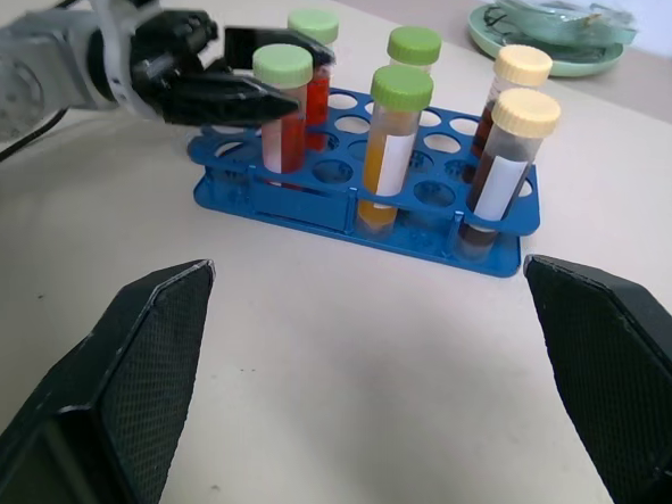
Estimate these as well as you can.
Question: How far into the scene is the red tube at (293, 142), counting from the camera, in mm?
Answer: 285 millimeters

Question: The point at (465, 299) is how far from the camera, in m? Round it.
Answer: 0.29 meters

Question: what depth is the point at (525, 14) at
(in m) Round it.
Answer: 0.53 meters

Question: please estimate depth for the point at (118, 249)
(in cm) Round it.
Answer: 30 centimeters

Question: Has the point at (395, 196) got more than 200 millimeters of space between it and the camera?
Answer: Yes

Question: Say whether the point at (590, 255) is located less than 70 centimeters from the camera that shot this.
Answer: Yes

